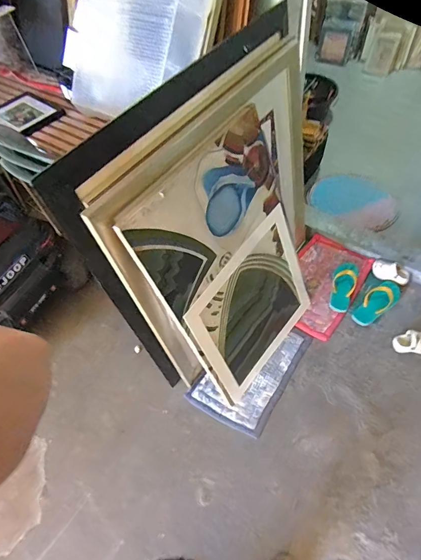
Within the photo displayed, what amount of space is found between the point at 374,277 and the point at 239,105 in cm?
108.2

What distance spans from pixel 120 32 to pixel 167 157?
2.146 ft

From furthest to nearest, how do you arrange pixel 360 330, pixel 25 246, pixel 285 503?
pixel 360 330 → pixel 25 246 → pixel 285 503

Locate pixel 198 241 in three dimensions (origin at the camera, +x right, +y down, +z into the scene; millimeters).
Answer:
(-36, -115, 1088)

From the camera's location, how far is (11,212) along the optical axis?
4.598 feet

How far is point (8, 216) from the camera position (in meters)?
1.396

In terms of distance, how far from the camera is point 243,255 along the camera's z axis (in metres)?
1.277

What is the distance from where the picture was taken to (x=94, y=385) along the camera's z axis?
152.6 cm

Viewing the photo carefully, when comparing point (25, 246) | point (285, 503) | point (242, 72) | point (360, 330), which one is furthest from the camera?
point (360, 330)

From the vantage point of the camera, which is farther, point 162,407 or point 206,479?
point 162,407

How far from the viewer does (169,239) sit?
99.9 cm

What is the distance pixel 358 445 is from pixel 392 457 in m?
0.120

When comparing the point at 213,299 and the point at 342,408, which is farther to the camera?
the point at 342,408

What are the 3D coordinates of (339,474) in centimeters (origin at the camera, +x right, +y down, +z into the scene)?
(45.5, 68.6, 130.7)

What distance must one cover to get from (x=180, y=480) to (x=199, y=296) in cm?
70.1

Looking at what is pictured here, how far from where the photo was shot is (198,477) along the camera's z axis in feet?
4.372

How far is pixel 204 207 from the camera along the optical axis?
1.069 m

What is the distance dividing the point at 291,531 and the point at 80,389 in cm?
92.8

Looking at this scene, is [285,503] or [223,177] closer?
[223,177]

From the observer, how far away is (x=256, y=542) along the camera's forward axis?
1.214m

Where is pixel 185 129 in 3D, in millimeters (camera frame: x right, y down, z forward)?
(-68, -405, 982)

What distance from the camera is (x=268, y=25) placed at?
1.181 metres

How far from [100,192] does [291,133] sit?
88.7 centimetres
